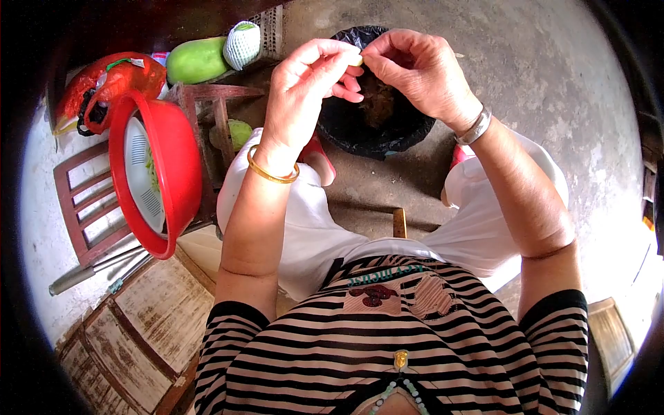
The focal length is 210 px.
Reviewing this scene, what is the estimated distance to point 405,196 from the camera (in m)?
0.727

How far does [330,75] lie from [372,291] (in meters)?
0.231

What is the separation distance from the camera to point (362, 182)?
74.8 cm

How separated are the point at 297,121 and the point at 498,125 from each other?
19.0cm

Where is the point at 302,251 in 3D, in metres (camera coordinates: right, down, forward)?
(-0.077, 0.073, 0.366)

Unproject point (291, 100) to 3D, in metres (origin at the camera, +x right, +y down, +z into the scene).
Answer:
(-0.045, -0.092, 0.156)

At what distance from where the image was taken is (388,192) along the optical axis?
73.8 cm

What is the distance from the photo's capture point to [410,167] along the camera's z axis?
2.215 feet

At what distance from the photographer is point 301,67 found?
0.516ft

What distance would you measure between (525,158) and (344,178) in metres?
0.636

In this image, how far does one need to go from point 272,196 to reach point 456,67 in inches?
8.97

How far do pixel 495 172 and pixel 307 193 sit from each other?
32.3 cm

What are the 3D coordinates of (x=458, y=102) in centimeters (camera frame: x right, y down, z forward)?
(9.8, -9.5, 15.1)

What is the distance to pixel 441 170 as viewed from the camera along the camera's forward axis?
65.5 centimetres

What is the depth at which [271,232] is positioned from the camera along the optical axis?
10.00 inches

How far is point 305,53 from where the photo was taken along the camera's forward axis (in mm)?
149

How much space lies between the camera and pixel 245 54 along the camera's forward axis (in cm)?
46.1

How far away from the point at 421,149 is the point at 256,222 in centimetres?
57.7
